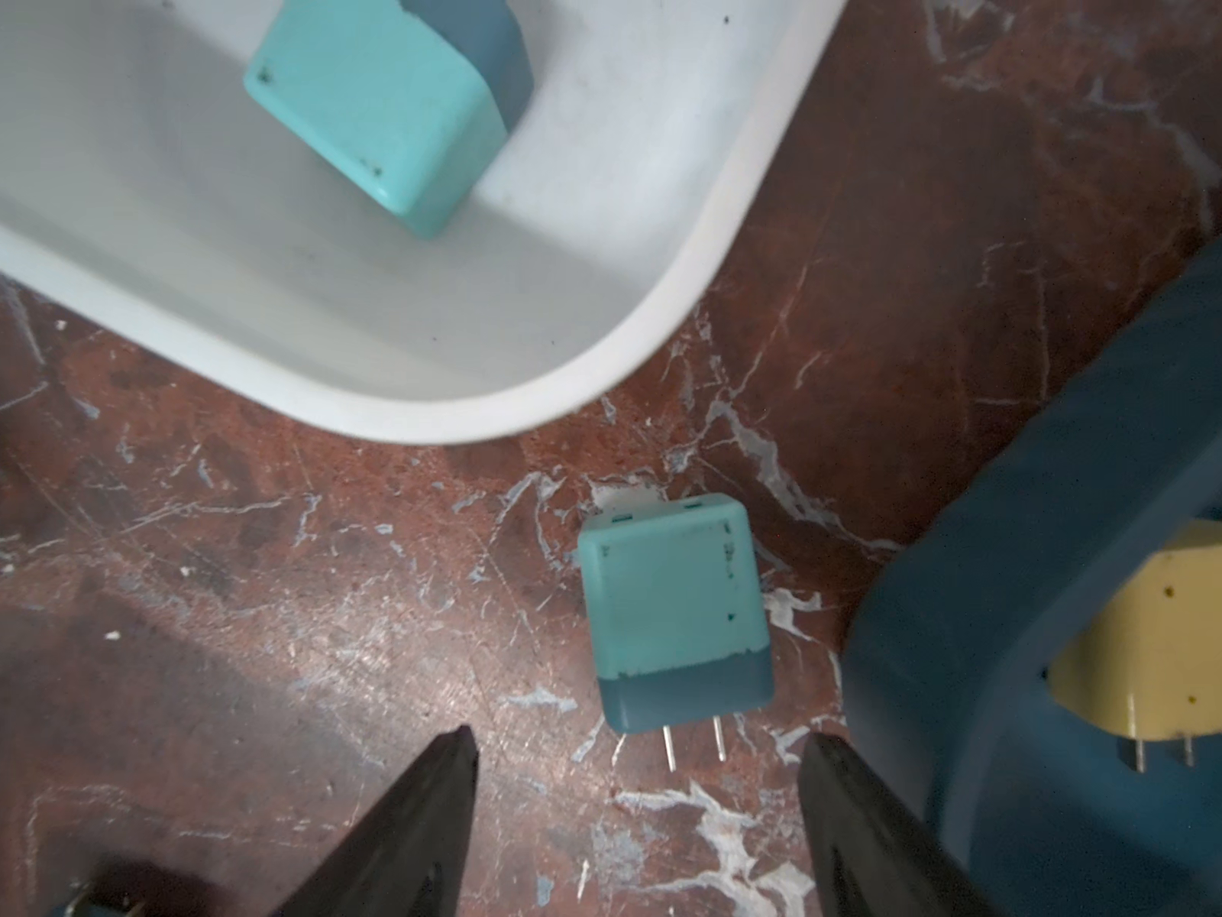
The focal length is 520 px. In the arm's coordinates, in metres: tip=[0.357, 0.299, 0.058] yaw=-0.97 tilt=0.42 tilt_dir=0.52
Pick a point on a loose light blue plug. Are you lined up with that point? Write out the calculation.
Loose light blue plug: at (677, 620)
Spot straight below the gripper: (634, 695)
Gap right in the image ≈ 0.010 m
Gap up in the image ≈ 0.016 m
Image right, in the arm's axes = (cos(yaw), sin(yaw)) = (cos(-0.97), sin(-0.97)) = (0.565, -0.825)
Image up, in the arm's axes = (-sin(yaw), cos(yaw)) = (0.825, 0.565)
Move = gap right · image right + gap up · image up = 0.010 · (0.565, -0.825) + 0.016 · (0.825, 0.565) = (0.019, 0.001) m
Goal = tip + move = (0.357, 0.299) + (0.019, 0.001) = (0.376, 0.300) m
Length of the move = √(0.019² + 0.001²) = 0.019 m
Lined up (within 0.02 m)? 0.019 < 0.02, so yes
